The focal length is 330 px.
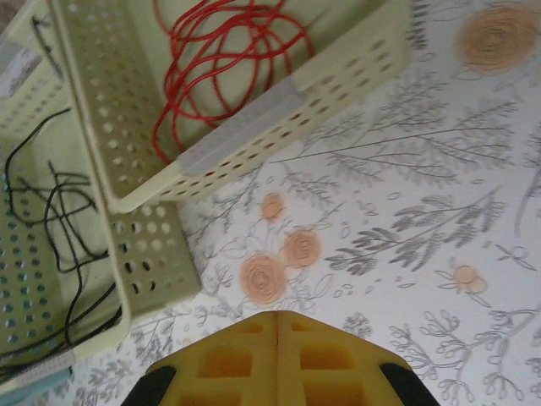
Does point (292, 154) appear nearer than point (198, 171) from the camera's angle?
No

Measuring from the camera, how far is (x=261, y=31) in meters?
0.250

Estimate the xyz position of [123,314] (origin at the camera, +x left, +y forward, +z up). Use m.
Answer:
(0.093, 0.204, -0.069)

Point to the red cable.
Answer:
[215, 63]

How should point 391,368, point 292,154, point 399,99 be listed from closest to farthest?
point 391,368, point 399,99, point 292,154

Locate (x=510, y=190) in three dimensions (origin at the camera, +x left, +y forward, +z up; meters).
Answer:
(-0.133, 0.182, 0.007)

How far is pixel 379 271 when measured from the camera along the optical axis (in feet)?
0.699

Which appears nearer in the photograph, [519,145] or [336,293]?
[519,145]

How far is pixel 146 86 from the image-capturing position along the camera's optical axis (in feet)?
0.988

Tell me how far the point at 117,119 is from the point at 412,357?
26.4 centimetres

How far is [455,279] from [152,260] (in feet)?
0.659

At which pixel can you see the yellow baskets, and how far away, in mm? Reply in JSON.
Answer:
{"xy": [245, 127], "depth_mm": 169}

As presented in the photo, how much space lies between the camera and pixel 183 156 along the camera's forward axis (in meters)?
0.187

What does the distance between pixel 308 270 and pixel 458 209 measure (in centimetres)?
10.4

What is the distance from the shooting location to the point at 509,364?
0.178 m

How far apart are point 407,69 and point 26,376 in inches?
13.84

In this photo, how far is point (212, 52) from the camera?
0.283 meters

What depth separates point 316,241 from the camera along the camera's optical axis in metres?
0.234

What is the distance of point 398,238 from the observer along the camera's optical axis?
209 millimetres
